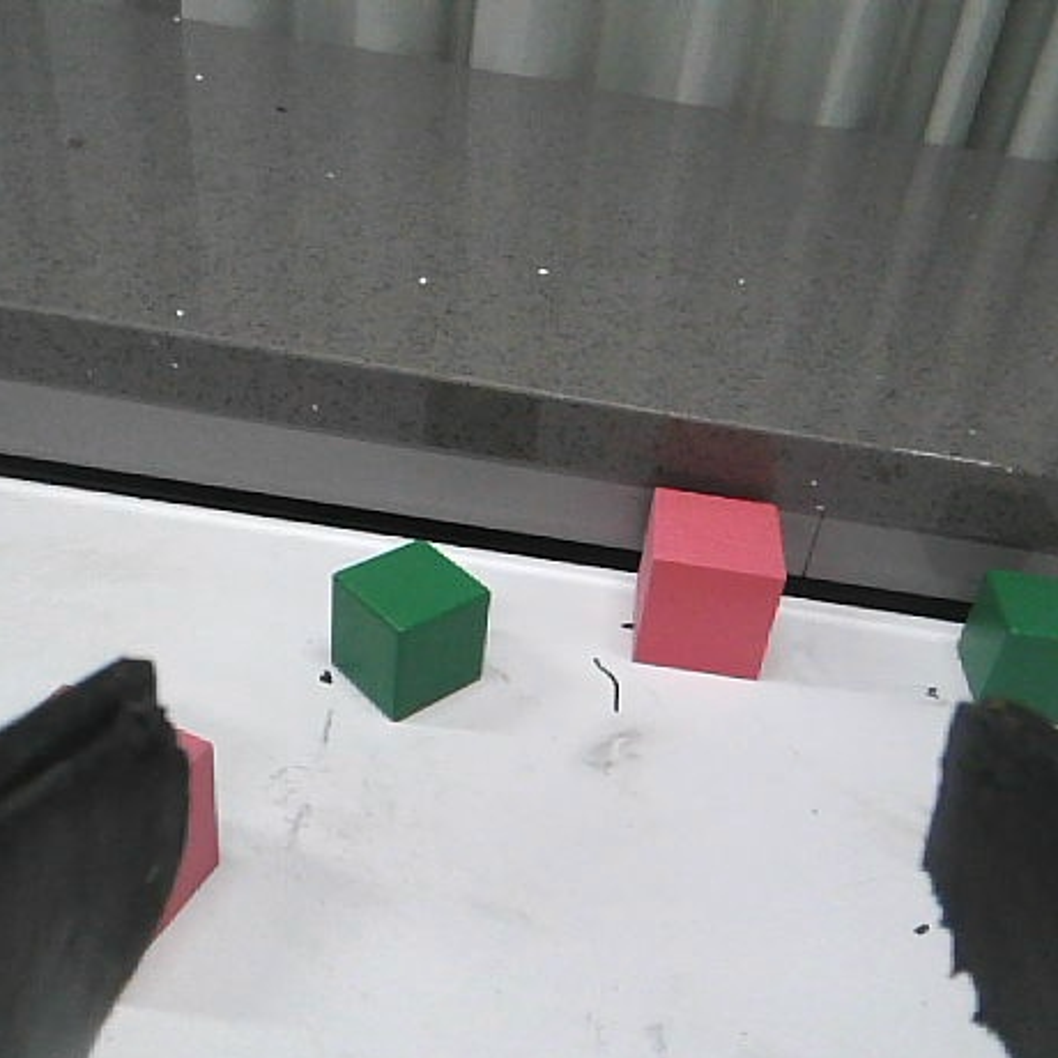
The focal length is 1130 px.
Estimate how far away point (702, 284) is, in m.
0.67
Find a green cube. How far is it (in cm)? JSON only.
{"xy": [410, 615], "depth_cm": 45.2}
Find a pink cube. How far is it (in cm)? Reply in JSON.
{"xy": [711, 576], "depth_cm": 49.0}
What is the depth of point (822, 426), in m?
0.54
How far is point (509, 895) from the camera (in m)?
0.41
